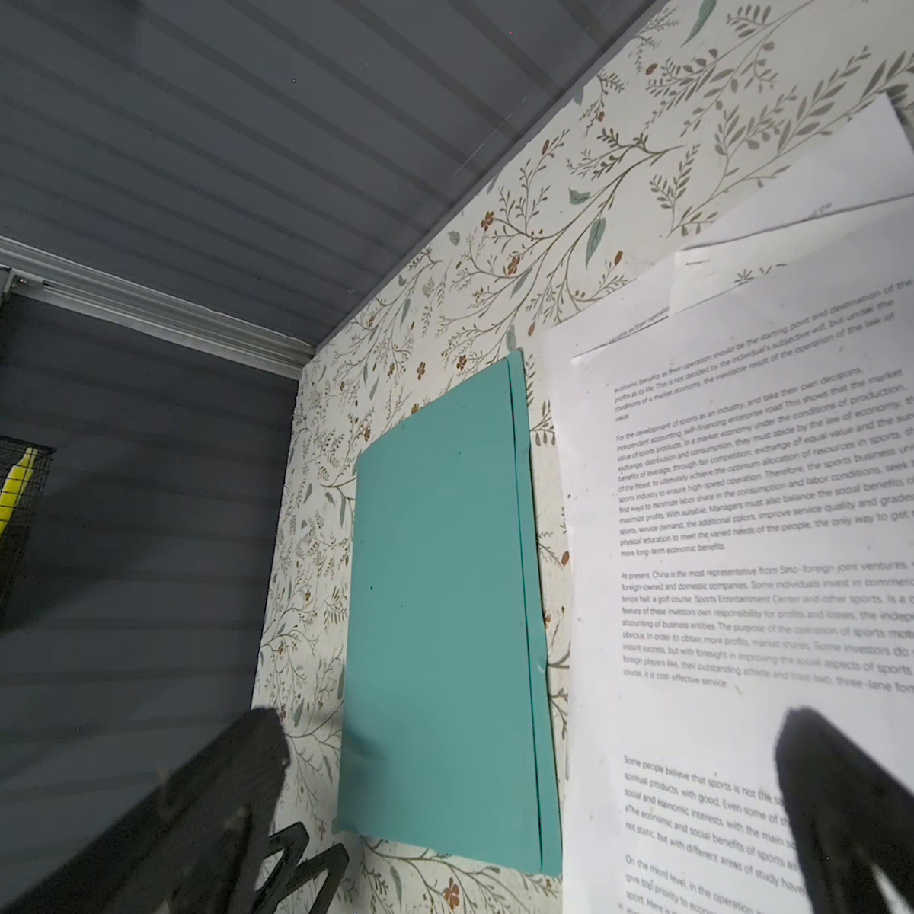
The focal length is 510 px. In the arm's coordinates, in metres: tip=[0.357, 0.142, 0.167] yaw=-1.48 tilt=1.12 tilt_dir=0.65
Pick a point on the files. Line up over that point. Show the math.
Files: at (817, 513)
Spot straight below the gripper: (835, 704)
Error right in the image ≈ 0.009 m (measured in the arm's xy plane; from this camera angle, the point appears left of the landing spot)
Error up in the image ≈ 0.066 m
Image right, in the arm's axes = (cos(yaw), sin(yaw)) = (cos(-1.48), sin(-1.48)) = (0.091, -0.996)
Image up, in the arm's axes = (-sin(yaw), cos(yaw)) = (0.996, 0.091)
Move = error right × image right + error up × image up = 0.009 × (0.091, -0.996) + 0.066 × (0.996, 0.091) = (0.067, -0.003) m
New position = tip + move = (0.357, 0.142) + (0.067, -0.003) = (0.424, 0.139) m
Length of the move = √(0.067² + (-0.003)²) = 0.067 m
Lined up before the move (within 0.02 m)? 0.067 ≥ 0.02, so no
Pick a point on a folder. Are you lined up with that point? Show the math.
Folder: at (445, 634)
Spot straight below the gripper: (835, 704)
Error right in the image ≈ -0.265 m
Error up in the image ≈ 0.038 m
Image right, in the arm's axes = (cos(yaw), sin(yaw)) = (cos(-1.48), sin(-1.48)) = (0.091, -0.996)
Image up, in the arm's axes = (-sin(yaw), cos(yaw)) = (0.996, 0.091)
Move = error right × image right + error up × image up = -0.265 × (0.091, -0.996) + 0.038 × (0.996, 0.091) = (0.014, 0.267) m
New position = tip + move = (0.357, 0.142) + (0.014, 0.267) = (0.371, 0.409) m
Length of the move = √(0.014² + 0.267²) = 0.267 m
Lined up (within 0.02 m)? 0.267 ≥ 0.02, so no
